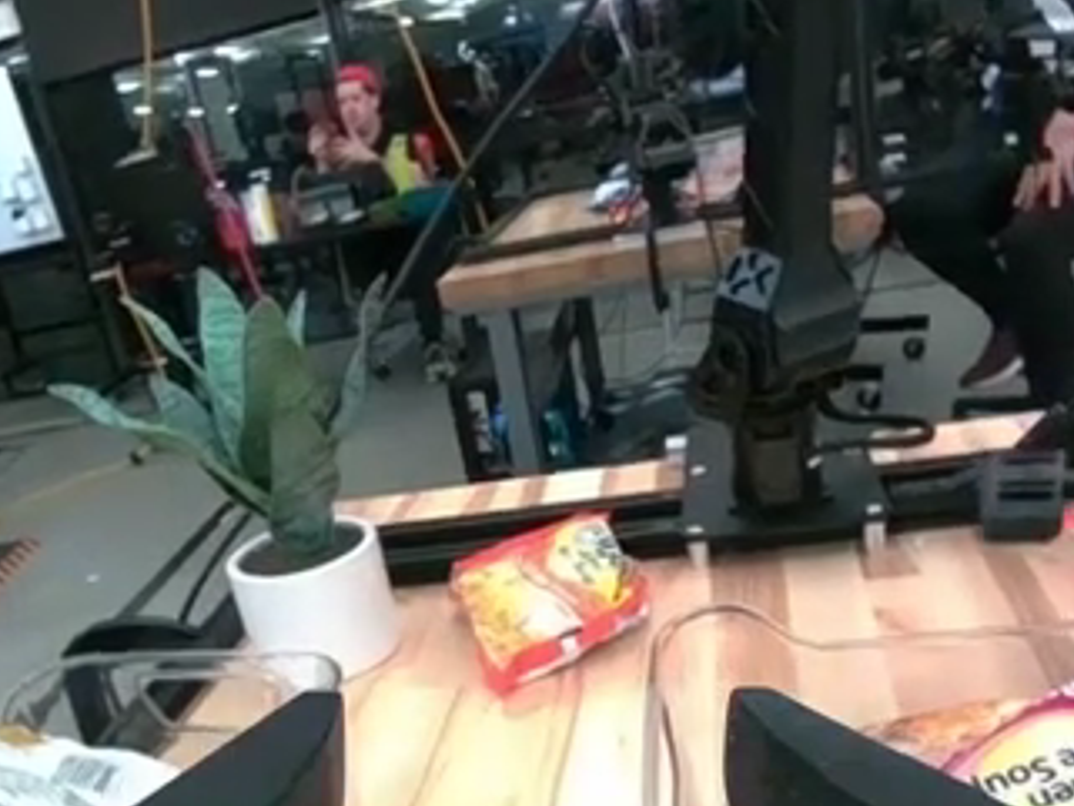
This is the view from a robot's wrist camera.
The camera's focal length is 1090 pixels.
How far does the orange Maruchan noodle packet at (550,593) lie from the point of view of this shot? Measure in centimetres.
66cm
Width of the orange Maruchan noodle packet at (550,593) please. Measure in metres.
0.11m
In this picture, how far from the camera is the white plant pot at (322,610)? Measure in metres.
0.67m
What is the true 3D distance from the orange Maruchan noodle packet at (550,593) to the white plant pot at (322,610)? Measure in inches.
5in
